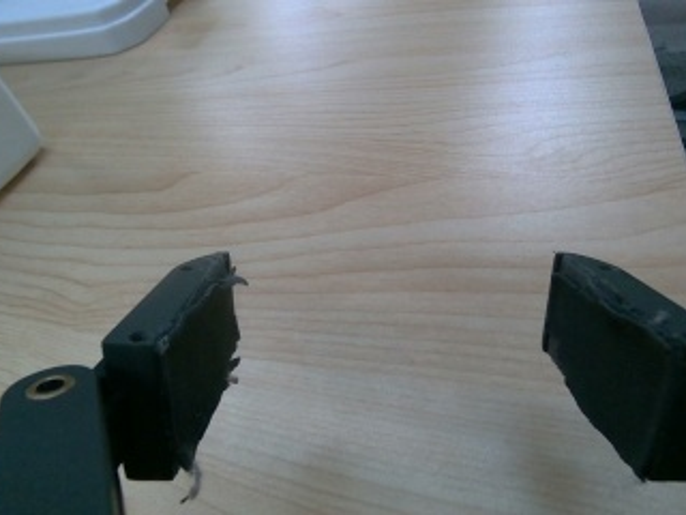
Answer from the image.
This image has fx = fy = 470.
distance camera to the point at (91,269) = 18.8 cm
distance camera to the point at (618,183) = 16.4 cm
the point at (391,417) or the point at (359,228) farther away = the point at (359,228)
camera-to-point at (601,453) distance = 11.0 cm
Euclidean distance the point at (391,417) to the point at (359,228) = 7.3 cm
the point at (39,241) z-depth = 20.7 cm
